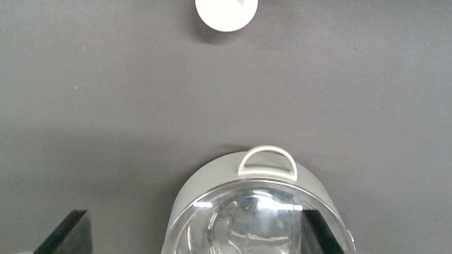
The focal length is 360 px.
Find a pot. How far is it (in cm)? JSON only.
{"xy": [256, 244], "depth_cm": 53.9}
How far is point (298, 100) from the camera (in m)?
0.54
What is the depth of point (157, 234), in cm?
56.7
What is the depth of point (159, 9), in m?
0.53
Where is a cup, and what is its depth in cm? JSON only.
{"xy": [227, 1], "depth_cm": 49.6}
